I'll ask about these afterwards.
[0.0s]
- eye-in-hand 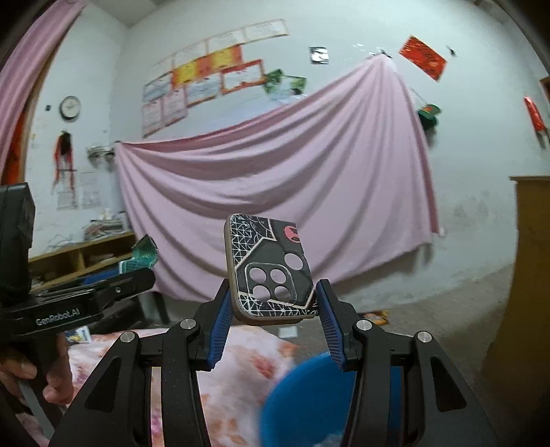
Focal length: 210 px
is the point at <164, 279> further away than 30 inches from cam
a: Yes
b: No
a

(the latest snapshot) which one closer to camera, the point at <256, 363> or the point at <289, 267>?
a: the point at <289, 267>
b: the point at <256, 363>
a

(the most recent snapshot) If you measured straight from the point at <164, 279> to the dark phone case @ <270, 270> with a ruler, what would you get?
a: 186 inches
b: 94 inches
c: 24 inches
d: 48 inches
d

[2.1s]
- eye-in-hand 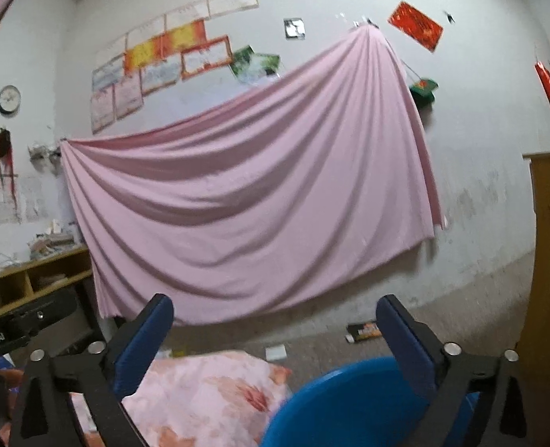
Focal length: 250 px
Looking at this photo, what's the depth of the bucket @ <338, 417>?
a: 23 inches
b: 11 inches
b

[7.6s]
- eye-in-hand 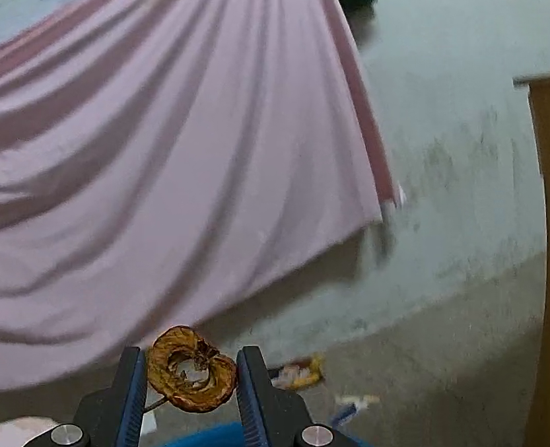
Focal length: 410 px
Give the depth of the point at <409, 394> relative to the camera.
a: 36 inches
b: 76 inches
a

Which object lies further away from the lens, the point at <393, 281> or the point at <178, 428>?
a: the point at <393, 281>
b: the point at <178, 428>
a

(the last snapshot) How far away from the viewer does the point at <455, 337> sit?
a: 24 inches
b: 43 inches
b

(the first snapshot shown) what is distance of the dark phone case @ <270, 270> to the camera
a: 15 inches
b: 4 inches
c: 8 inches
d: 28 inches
b

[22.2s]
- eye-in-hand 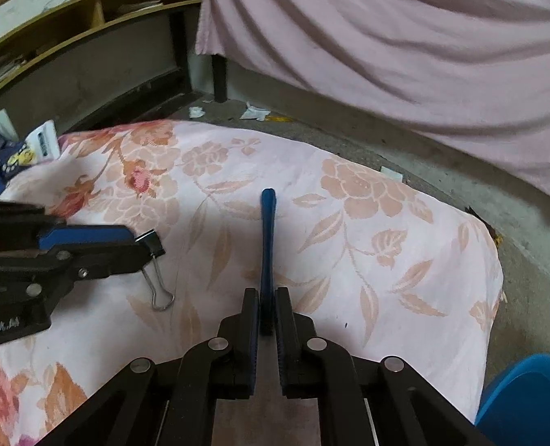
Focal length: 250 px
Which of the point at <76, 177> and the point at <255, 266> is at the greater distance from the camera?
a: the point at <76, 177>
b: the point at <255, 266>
a

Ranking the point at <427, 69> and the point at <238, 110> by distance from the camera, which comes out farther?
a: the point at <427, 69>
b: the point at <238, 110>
b

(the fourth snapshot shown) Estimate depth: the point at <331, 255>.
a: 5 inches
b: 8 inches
a

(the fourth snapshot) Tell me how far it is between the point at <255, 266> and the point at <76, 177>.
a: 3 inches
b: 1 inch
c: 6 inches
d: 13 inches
c

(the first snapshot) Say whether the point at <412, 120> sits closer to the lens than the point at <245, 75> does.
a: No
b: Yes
b

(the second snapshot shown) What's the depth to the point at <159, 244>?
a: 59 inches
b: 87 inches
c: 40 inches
c

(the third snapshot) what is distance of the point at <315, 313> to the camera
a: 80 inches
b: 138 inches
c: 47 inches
c

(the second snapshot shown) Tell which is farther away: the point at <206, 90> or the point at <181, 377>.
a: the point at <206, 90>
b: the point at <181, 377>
a

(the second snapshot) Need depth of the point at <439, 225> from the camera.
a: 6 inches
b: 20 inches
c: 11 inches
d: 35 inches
d

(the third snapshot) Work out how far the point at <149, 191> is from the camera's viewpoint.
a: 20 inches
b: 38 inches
b

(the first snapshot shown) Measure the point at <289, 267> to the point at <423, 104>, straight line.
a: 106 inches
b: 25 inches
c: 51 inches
c

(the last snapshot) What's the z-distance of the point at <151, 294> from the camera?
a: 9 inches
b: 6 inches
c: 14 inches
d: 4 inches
d

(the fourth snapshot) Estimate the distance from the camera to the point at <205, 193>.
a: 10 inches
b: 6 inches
b

